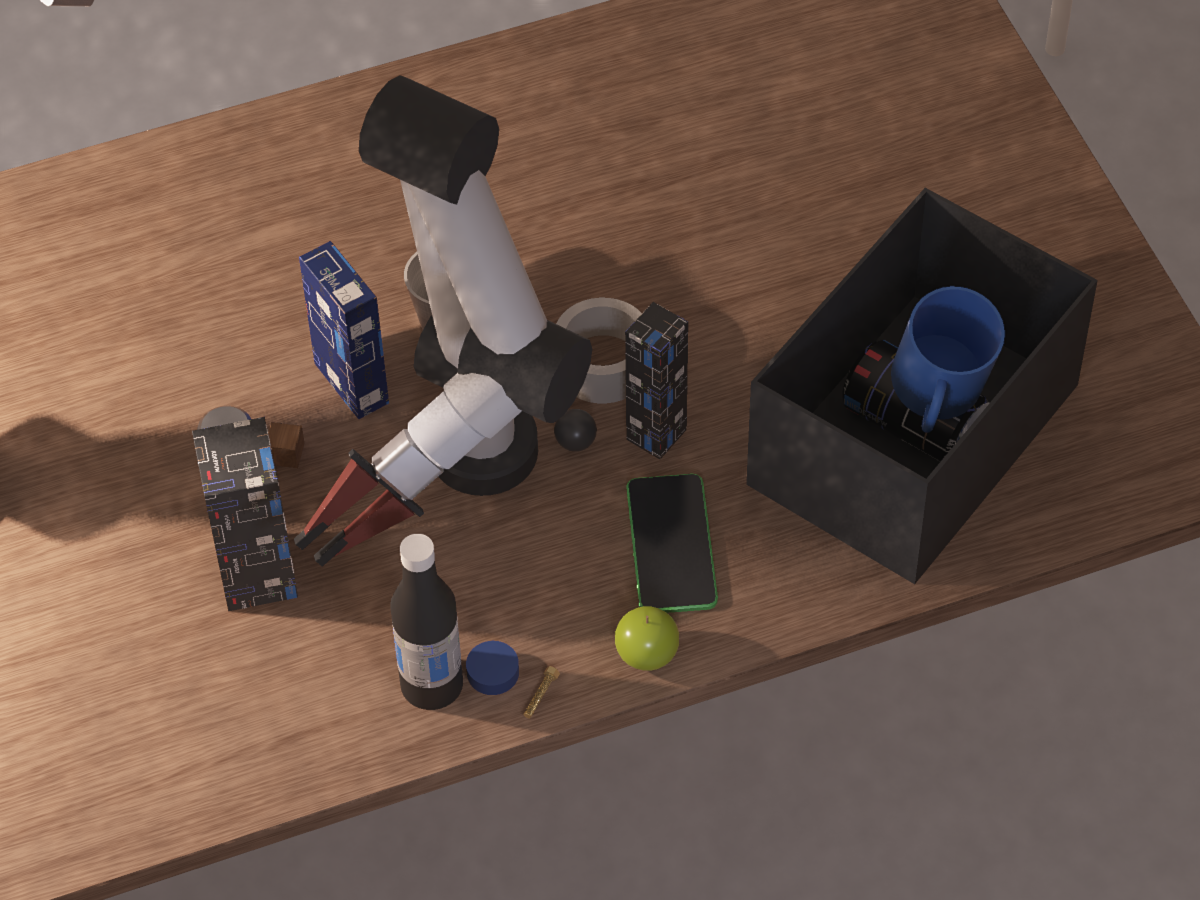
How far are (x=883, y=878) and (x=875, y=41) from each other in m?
0.982

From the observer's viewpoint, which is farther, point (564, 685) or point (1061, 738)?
point (1061, 738)

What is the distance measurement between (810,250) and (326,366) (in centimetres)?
52.6

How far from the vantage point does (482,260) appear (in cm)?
266.8

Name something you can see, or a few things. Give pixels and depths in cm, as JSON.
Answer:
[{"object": "box", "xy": [344, 329], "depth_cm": 299.9}, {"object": "mug", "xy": [947, 353], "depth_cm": 302.6}]

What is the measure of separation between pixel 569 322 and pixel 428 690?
447 mm

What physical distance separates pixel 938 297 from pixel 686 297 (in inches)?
13.68

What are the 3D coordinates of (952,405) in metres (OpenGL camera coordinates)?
(0.340, 0.043, -2.972)

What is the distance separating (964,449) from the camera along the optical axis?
2.896 m

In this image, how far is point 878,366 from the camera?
3.044m

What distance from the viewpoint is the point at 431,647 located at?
282.4cm

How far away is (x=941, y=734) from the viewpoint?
12.263ft

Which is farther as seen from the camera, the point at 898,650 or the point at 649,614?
the point at 898,650

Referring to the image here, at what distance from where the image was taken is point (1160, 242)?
4.182 m

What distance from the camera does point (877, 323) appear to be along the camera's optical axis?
313.6cm

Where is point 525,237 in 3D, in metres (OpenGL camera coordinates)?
(-0.079, 0.224, -3.250)

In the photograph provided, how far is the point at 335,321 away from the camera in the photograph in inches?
118.61

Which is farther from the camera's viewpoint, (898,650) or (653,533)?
(898,650)
